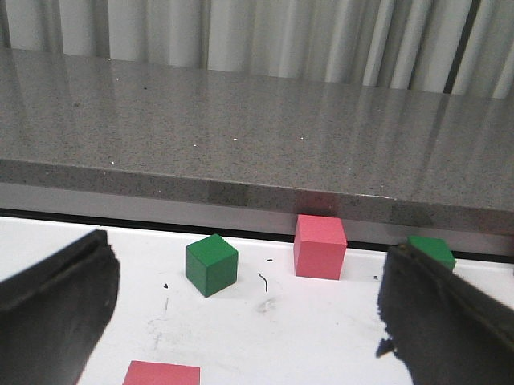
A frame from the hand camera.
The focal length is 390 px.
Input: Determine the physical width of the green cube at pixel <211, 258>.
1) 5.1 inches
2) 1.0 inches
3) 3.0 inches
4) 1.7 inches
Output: 3) 3.0 inches
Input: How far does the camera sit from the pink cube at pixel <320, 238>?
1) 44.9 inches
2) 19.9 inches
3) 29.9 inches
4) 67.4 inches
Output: 2) 19.9 inches
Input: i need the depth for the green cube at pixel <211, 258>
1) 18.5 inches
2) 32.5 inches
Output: 1) 18.5 inches
